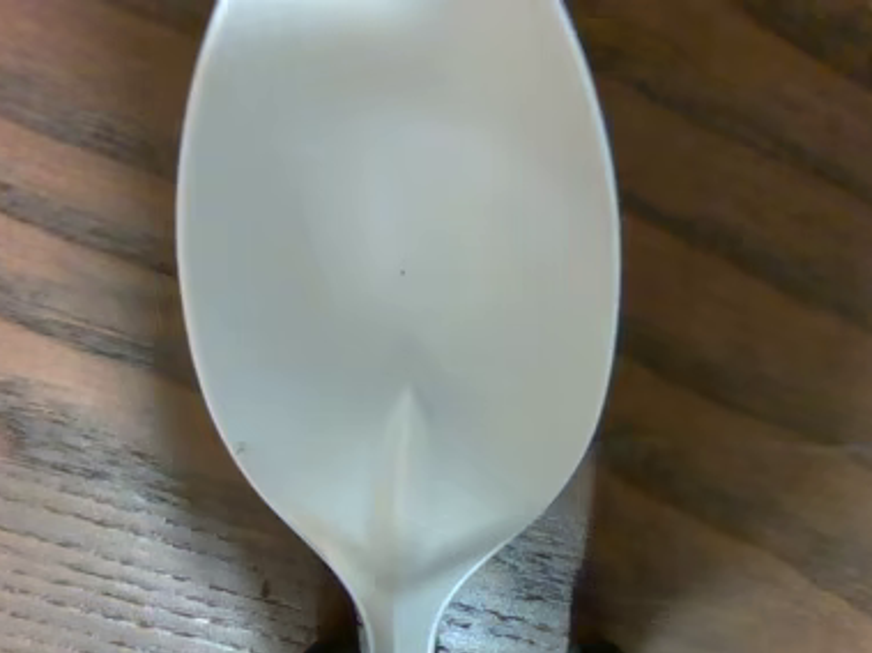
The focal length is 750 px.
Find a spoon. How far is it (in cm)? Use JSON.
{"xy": [399, 203], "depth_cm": 6.7}
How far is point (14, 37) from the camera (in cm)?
6.6
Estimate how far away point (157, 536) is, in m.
0.088
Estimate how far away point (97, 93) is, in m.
0.068
